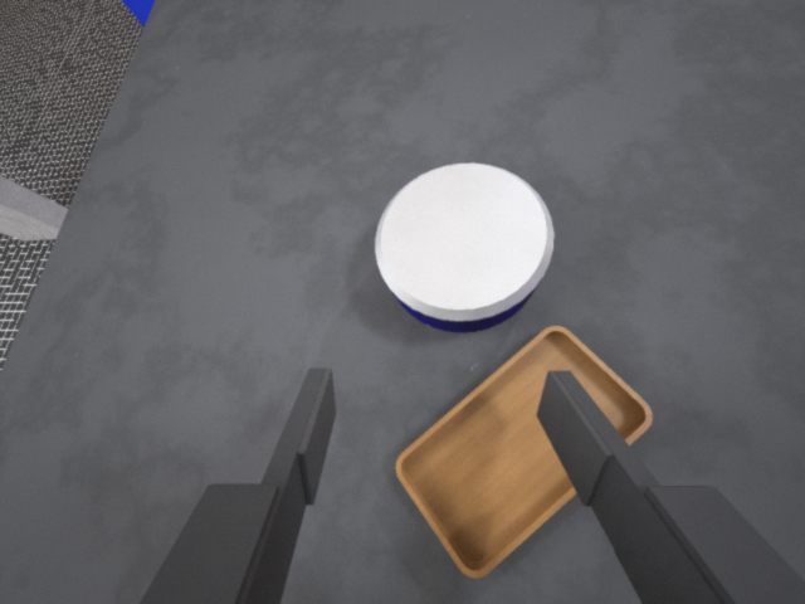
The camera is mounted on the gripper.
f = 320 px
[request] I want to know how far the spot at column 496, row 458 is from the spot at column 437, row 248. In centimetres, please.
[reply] 10.2 centimeters
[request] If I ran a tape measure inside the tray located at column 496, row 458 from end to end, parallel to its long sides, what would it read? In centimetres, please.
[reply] 10.1 centimeters
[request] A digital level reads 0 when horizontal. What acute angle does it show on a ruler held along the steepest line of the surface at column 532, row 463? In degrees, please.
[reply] 0 degrees
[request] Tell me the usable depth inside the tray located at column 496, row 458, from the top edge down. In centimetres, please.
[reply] 0.8 centimeters
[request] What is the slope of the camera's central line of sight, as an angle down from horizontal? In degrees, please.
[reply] 69 degrees
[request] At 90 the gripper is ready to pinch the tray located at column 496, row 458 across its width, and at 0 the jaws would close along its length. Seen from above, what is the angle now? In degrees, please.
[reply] 39 degrees
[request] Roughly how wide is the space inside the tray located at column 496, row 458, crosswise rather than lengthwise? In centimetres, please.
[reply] 5.2 centimeters
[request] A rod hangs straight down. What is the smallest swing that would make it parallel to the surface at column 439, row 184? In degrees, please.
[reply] 90 degrees
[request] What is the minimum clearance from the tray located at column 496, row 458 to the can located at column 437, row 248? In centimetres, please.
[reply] 1.5 centimeters
